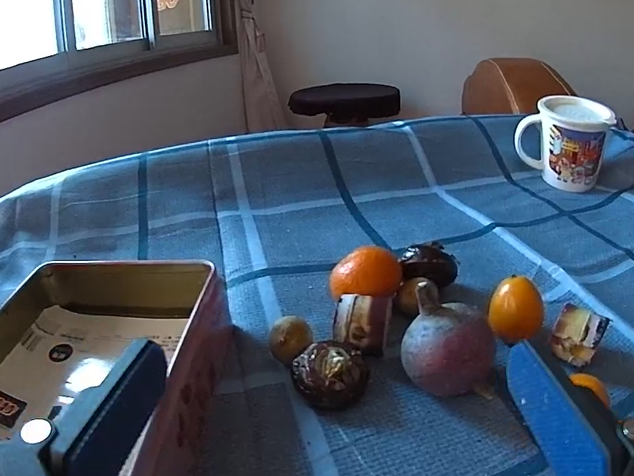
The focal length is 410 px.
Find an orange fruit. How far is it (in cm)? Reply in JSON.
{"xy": [367, 269], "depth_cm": 25.8}
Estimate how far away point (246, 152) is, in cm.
43.9
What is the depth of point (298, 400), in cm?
20.5
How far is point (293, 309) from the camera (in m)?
0.274
